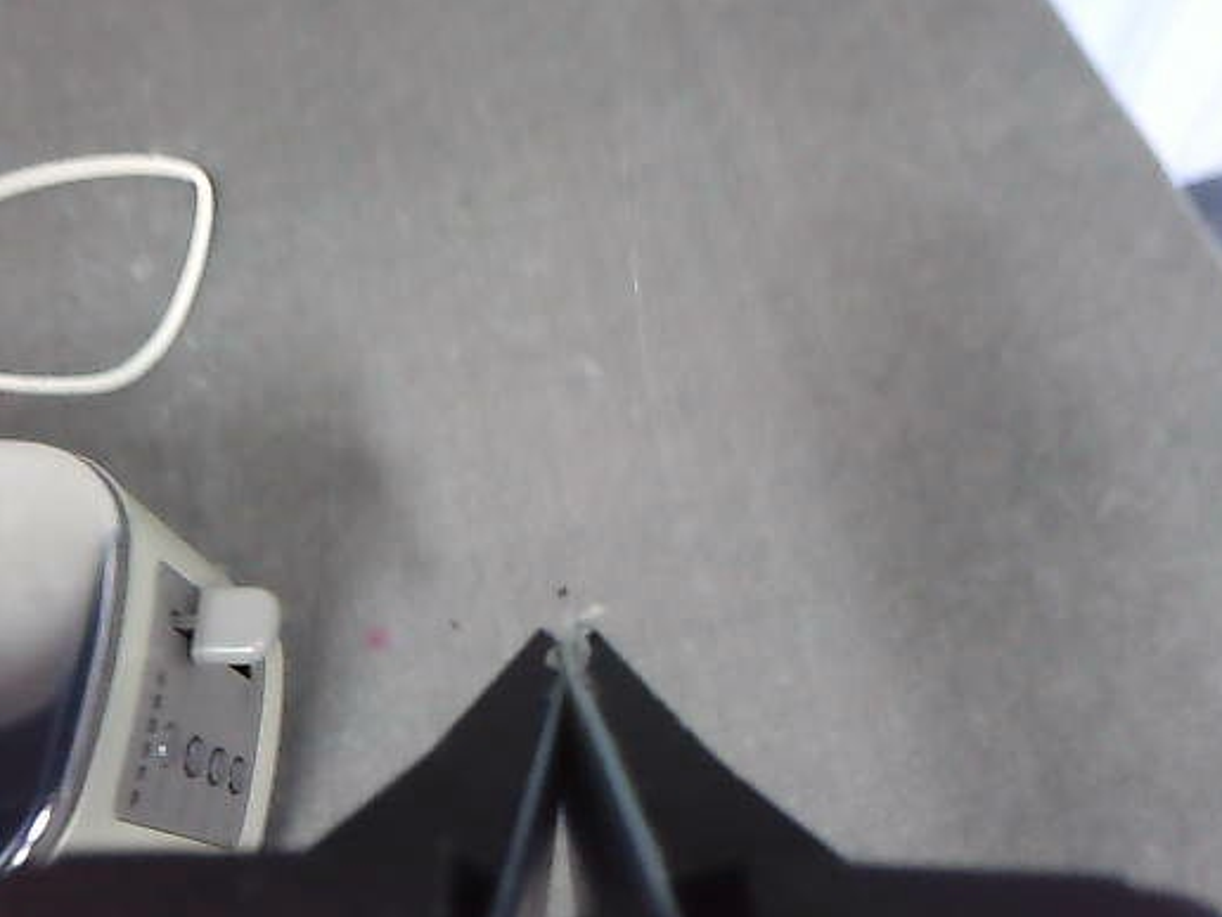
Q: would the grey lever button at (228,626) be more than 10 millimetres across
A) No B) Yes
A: B) Yes
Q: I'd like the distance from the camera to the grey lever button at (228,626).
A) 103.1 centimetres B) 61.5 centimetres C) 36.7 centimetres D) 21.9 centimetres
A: C) 36.7 centimetres
